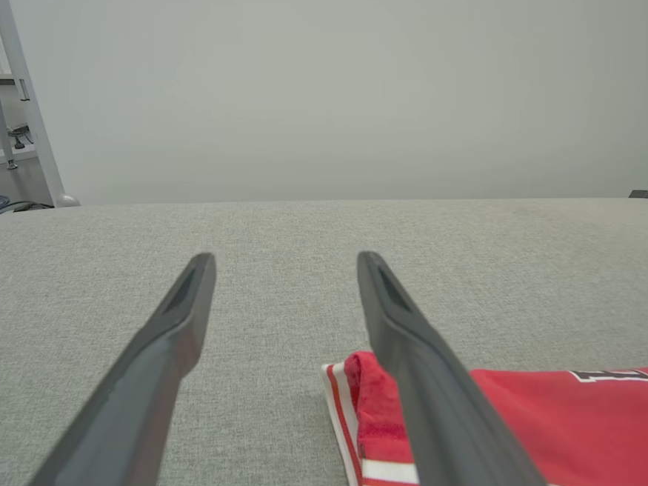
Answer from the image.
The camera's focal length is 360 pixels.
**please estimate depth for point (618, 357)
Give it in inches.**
11.2 in

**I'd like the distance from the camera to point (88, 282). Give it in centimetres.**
28.3 cm

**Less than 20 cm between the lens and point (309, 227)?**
no

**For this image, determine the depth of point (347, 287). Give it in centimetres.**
31.1 cm

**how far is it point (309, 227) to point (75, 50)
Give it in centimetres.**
48.9 cm

